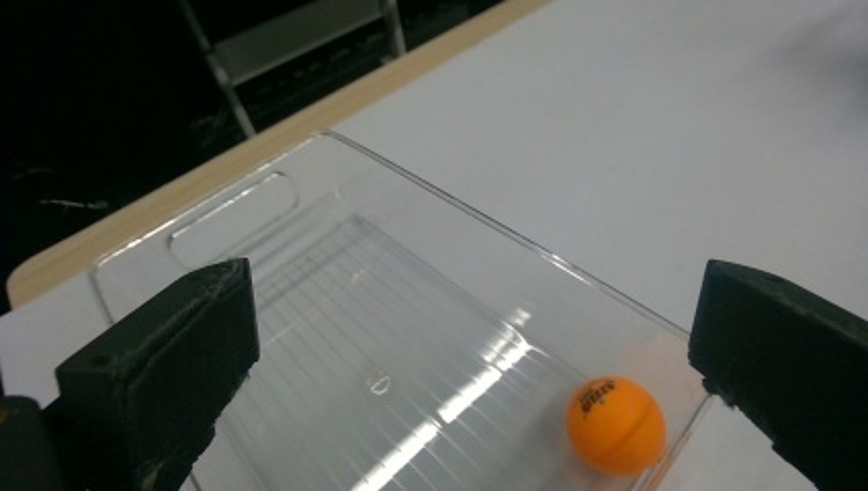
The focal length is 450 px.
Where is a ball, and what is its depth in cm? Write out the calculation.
Position in the image: (615, 424)
Edge pixels: (566, 427), (666, 427)
Size in the image = 666 - 566 = 100 px
True size ≈ 3.9 cm
Distance = focal length · true size / size in the image = 450 · 3.9 / 100 = 17.6 cm
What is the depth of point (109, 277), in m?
0.35
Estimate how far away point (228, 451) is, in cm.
23.8
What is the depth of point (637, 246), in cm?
29.3
